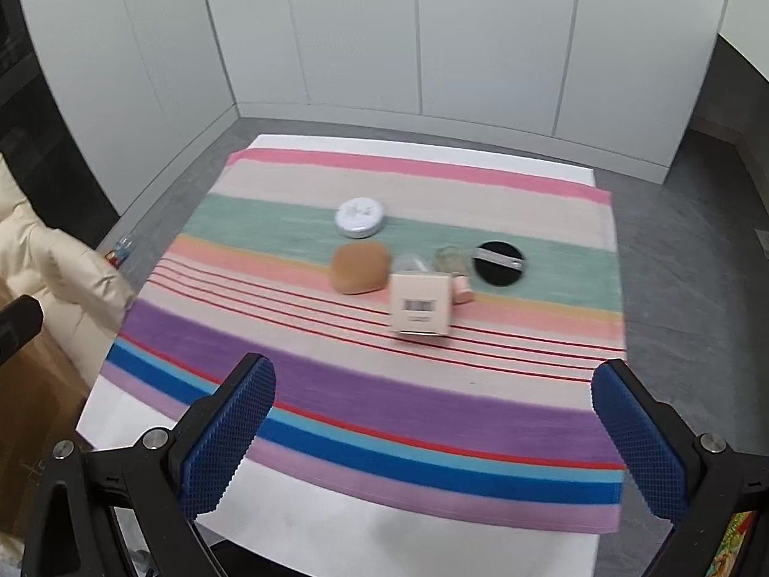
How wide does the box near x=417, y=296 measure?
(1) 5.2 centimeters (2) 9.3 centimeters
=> (1) 5.2 centimeters
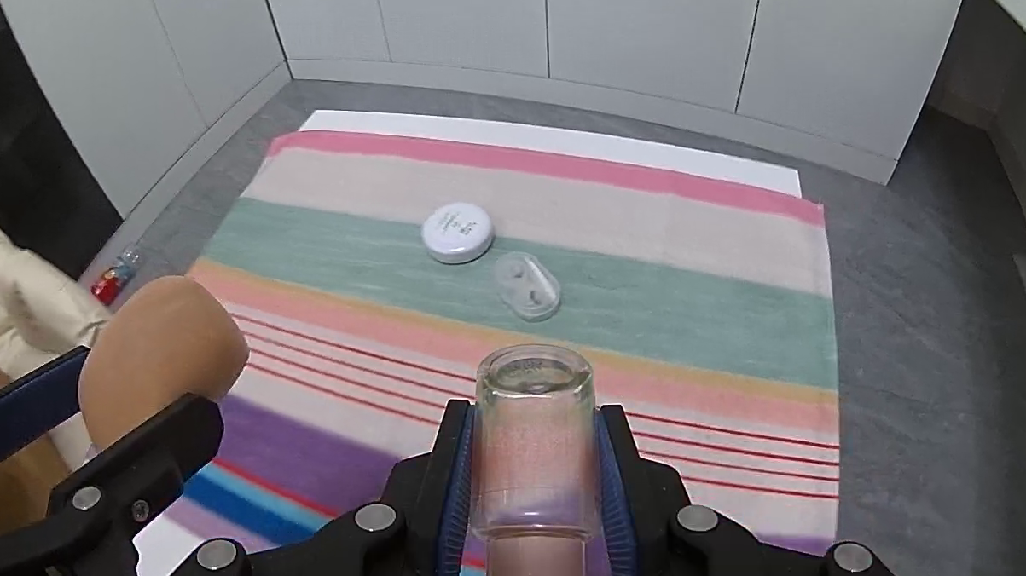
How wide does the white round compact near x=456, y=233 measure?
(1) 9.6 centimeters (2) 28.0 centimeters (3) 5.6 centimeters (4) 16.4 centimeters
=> (3) 5.6 centimeters
